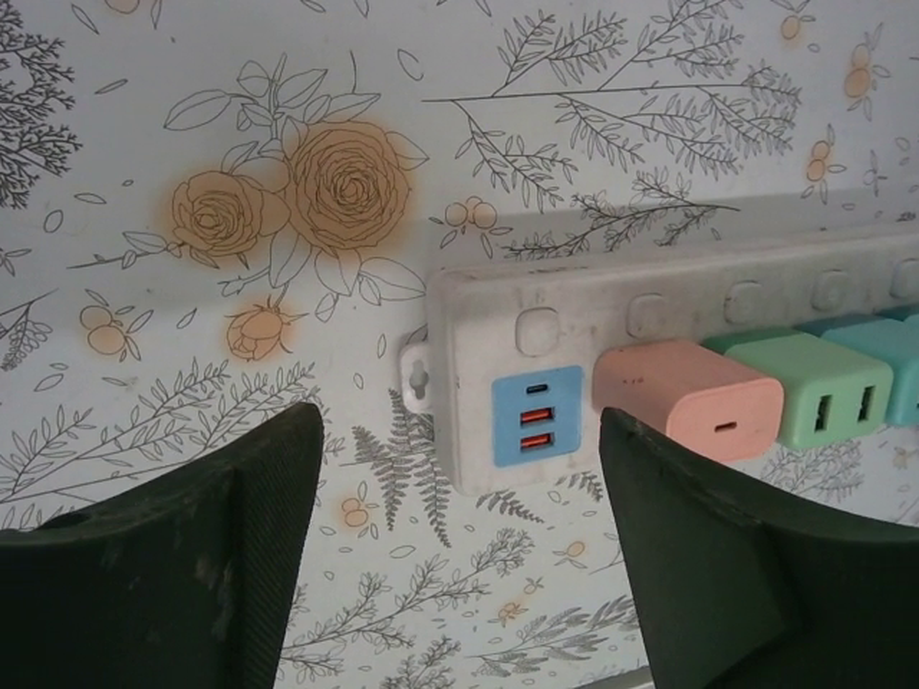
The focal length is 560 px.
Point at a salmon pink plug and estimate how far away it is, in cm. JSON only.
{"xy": [687, 395], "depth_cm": 16.0}
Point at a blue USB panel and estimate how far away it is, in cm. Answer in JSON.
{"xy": [537, 416], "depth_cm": 19.8}
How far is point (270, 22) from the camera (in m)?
0.164
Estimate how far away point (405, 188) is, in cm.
19.0
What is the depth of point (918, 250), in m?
0.228
